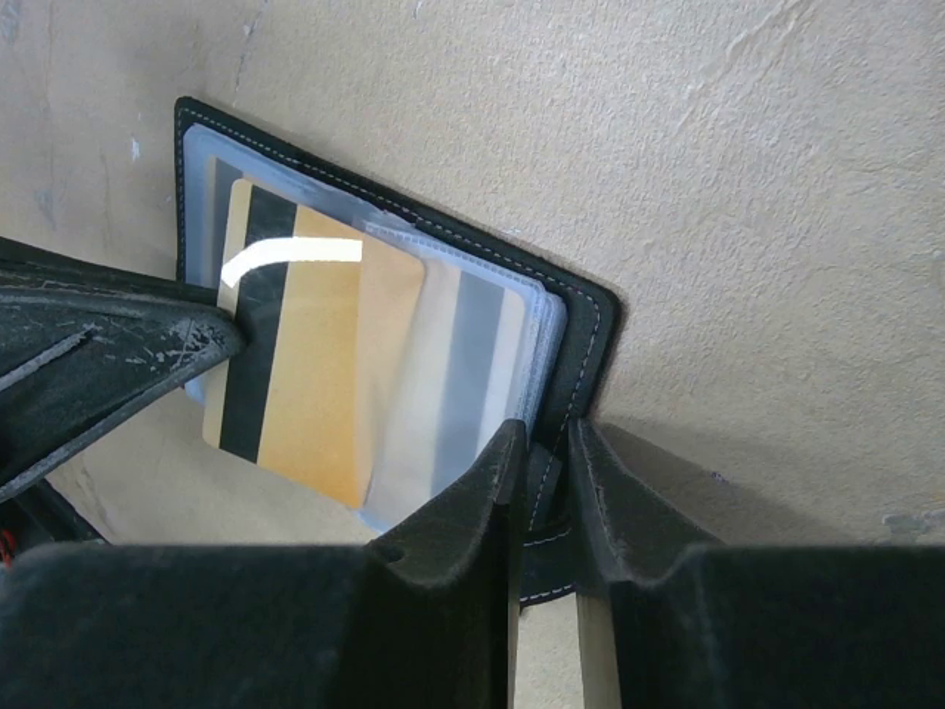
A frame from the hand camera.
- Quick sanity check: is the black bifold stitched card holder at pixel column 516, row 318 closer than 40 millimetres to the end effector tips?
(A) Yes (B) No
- (A)
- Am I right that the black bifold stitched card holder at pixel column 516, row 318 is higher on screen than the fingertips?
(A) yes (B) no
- (A)
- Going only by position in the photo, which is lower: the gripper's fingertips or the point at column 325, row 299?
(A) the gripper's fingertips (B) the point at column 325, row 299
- (A)
